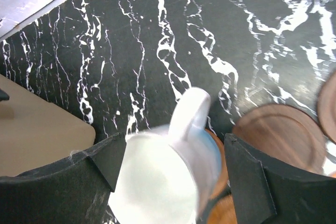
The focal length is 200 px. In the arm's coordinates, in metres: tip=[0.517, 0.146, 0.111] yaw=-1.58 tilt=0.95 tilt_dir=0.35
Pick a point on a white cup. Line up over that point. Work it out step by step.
White cup: pixel (160, 184)
Spot straight below the gripper: (173, 138)
Error right in the picture: about -0.009 m
Error up in the picture: about -0.035 m
Picture right, in the arm's axes = (cos(yaw), sin(yaw)) = (cos(-1.58), sin(-1.58)) = (-0.009, -1.000)
Picture up, in the arm's axes = (-sin(yaw), cos(yaw)) = (1.000, -0.009)
Move = error right * picture right + error up * picture up = -0.009 * (-0.009, -1.000) + (-0.035) * (1.000, -0.009) = (-0.035, 0.009) m
New position = tip + move = (0.517, 0.146) + (-0.035, 0.009) = (0.482, 0.155) m
Distance to move = sqrt((-0.035)^2 + 0.009^2) = 0.036 m
Lined up before the move (within 0.02 m)? 0.036 >= 0.02, so no
